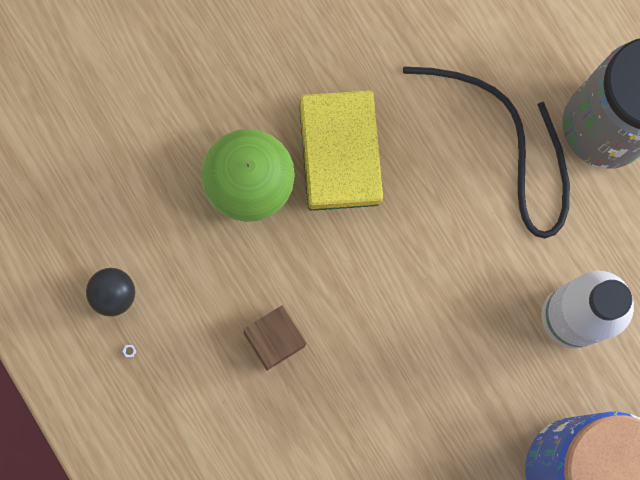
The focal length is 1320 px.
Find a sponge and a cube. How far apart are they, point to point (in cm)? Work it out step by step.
Sponge: pixel (340, 150), depth ≈ 110.1 cm
Cube: pixel (274, 337), depth ≈ 106.2 cm
Offset across the image ≈ 16.2 cm
Depth offset = 110.1 − 106.2 = 3.9 cm
Total distance = √(offset across the image² + depth offset²) = √(16.2² + 3.9²) = 16.7 cm
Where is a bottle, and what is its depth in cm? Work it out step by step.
Pixel: (588, 310)
Edge pixels: (572, 280), (602, 340)
Size in the image = √((602 − 572)² + (340 − 280)²) = 67 px
Physical size ≈ 5.3 cm
Distance from the camera = focal length × physical size / size in the image = 1320 × 5.3 / 67 = 104.4 cm
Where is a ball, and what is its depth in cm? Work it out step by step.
Pixel: (110, 292)
Edge pixels: (86, 292), (134, 292)
Size in the image = 134 − 86 = 48 px
Physical size ≈ 3.8 cm
Distance from the camera = focal length × physical size / size in the image = 1320 × 3.8 / 48 = 104.5 cm
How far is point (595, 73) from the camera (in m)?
1.048
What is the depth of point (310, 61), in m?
1.141
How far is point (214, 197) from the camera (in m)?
1.064
